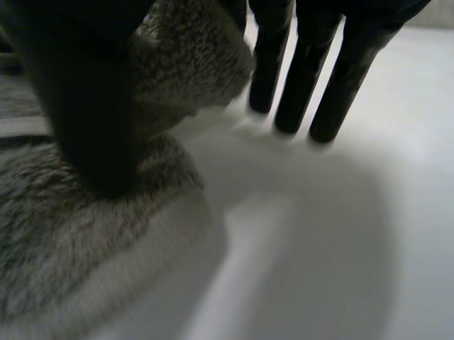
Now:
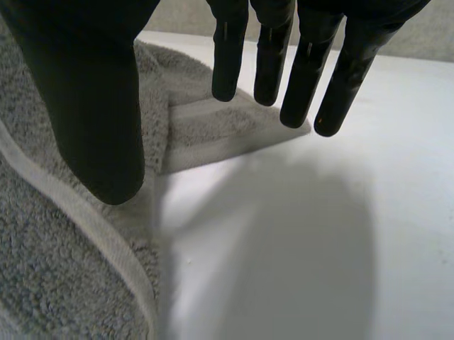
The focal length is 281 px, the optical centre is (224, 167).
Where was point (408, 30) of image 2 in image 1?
out of view
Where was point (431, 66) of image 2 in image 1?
out of view
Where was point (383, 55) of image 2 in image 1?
out of view
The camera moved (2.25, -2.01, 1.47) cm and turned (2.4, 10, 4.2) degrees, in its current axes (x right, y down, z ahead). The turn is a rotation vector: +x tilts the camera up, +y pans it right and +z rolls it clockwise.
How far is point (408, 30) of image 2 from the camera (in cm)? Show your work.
In image 1: out of view, so can't triangulate
Depth by eye: about 53.4 cm
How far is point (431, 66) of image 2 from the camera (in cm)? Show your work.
In image 1: out of view, so can't triangulate
Depth by eye: about 49.9 cm
